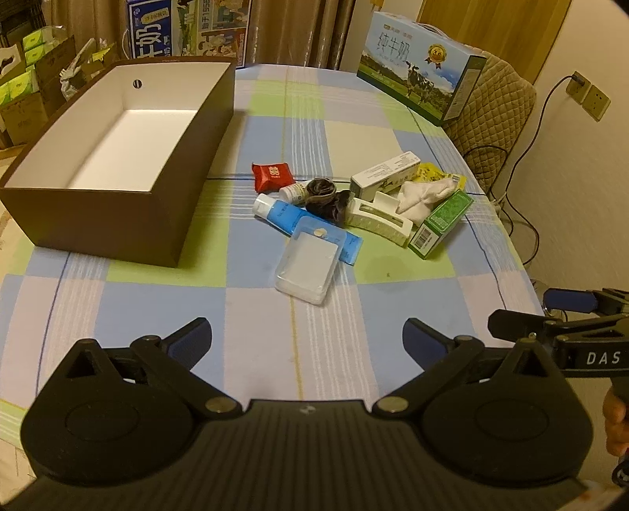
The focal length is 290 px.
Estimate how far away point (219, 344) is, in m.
0.266
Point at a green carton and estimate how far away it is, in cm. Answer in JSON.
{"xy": [440, 222], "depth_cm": 33.5}
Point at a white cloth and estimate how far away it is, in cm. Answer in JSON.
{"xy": [418, 197], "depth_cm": 36.9}
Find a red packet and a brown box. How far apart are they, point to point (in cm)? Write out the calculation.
Red packet: pixel (271, 178), depth ≈ 38.5 cm
Brown box: pixel (112, 176), depth ≈ 36.6 cm
Difference across the image ≈ 25.0 cm
Depth difference = 38.5 − 36.6 = 1.9 cm
Distance = √(difference across the image² + depth difference²) = √(25.0² + 1.9²) = 25.1 cm
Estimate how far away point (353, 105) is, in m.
0.581
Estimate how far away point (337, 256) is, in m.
0.338
